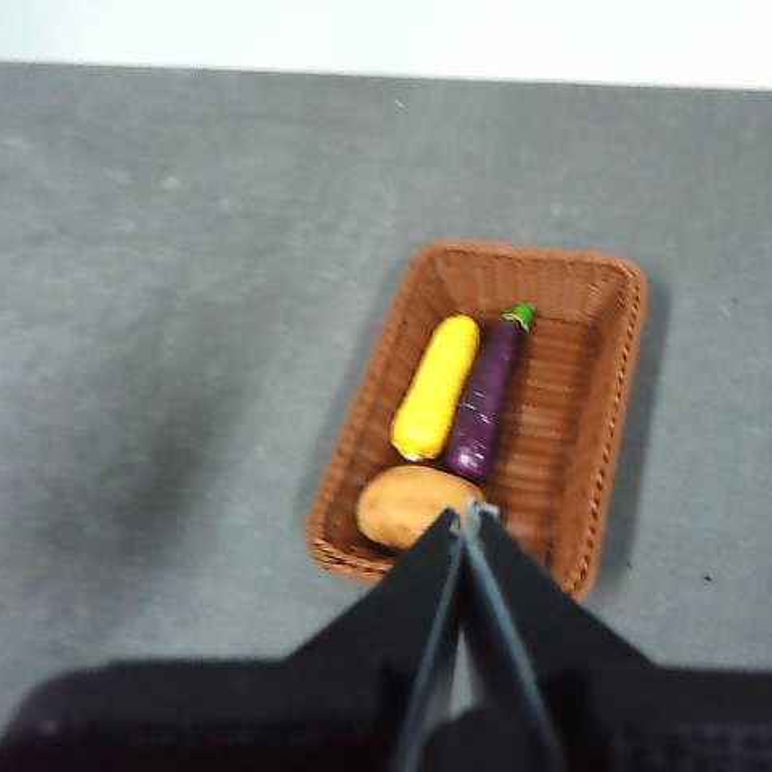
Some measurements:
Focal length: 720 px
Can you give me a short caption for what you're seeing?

A gripper hovers over a basket holding a few pieces of produce on a plain surface.

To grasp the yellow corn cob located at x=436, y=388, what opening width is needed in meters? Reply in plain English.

It measures about 0.039 metres.

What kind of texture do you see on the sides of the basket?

The sides have a woven, wicker-like texture.

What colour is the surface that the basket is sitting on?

The surface under the basket is grey.

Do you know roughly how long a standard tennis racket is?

About 69 cm (27 inches)

